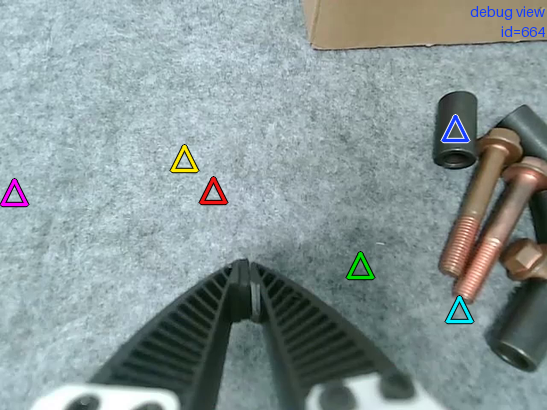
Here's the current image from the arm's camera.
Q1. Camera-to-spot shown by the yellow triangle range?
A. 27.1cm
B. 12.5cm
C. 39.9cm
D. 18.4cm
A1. D

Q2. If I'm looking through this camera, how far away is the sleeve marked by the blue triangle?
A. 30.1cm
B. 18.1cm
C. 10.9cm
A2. B

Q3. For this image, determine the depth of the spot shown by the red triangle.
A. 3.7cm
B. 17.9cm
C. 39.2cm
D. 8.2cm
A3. B

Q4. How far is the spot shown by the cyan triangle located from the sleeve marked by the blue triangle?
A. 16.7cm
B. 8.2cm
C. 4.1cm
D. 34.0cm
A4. B

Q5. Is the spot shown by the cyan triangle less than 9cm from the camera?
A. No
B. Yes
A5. A

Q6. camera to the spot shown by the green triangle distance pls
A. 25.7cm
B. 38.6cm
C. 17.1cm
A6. C

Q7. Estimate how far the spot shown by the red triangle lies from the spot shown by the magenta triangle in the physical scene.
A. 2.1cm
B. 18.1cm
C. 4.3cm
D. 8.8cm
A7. D

